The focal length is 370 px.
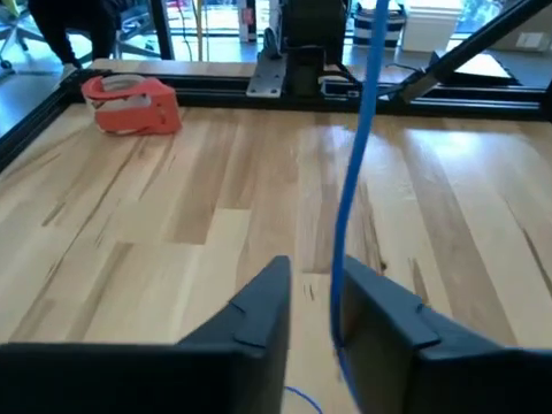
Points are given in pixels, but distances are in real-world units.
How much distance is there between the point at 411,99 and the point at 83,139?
1.561 ft

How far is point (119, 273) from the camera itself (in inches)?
13.24

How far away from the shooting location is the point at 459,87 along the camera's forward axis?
60.4cm

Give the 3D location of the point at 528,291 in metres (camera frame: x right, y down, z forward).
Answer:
(0.219, 0.074, 0.324)

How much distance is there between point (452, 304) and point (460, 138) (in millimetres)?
289

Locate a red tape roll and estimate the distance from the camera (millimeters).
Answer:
(131, 104), 489 millimeters

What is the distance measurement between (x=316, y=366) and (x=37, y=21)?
9.771ft

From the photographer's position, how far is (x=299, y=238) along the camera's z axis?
37.0 centimetres

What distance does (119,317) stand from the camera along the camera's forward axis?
302 millimetres

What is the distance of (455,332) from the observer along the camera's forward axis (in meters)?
0.06

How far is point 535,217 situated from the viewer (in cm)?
39.6

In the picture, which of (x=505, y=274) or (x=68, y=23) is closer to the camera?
(x=505, y=274)

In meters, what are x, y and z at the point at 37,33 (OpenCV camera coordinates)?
(-1.957, -1.419, 3.000)

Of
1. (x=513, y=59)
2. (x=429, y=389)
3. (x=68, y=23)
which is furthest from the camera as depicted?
(x=513, y=59)

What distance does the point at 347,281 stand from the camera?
0.09 metres

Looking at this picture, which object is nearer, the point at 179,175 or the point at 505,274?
the point at 505,274

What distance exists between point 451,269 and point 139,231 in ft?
0.99

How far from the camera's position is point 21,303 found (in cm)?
31.1
